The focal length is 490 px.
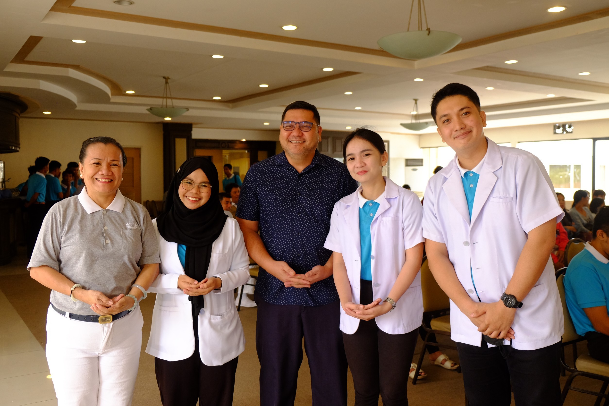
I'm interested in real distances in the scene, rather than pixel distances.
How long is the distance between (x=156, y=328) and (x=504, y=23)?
5046 millimetres

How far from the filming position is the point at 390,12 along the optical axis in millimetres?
5082

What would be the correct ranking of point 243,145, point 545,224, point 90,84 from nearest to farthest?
1. point 545,224
2. point 90,84
3. point 243,145

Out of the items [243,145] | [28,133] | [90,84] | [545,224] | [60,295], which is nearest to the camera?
[545,224]

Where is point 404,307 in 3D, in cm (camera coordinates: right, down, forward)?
(45, 47, 221)

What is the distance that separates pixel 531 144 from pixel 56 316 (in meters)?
15.1

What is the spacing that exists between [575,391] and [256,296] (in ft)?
7.84

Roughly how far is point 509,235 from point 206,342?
1430 millimetres

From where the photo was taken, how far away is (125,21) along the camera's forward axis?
5.11 meters

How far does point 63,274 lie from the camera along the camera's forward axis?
6.84 feet

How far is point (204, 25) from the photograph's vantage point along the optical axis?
215 inches

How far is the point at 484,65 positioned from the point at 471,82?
5.06ft

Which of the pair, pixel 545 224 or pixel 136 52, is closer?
pixel 545 224

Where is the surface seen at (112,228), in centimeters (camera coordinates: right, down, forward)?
(-85, 12, 217)

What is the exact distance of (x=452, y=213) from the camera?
1.97 meters

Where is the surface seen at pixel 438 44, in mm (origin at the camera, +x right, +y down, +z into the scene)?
(1186, -1398, 4301)

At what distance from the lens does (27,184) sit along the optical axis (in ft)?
29.9

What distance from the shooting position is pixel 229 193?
7.13 meters

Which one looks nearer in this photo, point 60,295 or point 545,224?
point 545,224

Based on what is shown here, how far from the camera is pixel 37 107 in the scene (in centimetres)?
968

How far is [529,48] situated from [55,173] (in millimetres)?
8445

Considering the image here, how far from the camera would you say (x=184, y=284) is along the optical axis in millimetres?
2240

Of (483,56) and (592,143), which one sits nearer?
(483,56)
